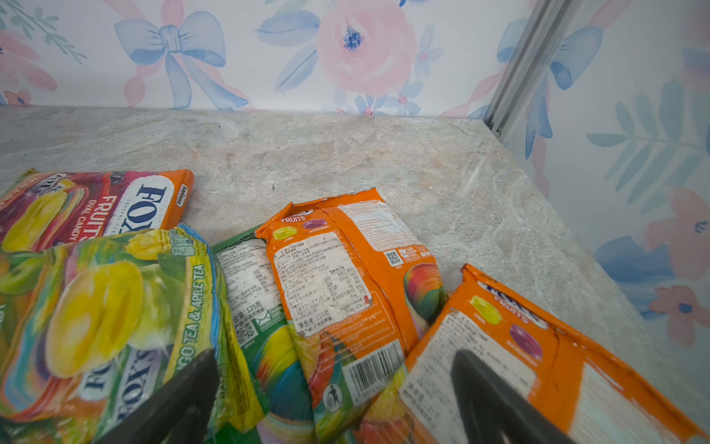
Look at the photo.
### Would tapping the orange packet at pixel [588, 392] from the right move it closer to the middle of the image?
yes

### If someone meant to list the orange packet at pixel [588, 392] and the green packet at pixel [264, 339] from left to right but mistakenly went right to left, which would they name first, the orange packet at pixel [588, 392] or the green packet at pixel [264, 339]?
the orange packet

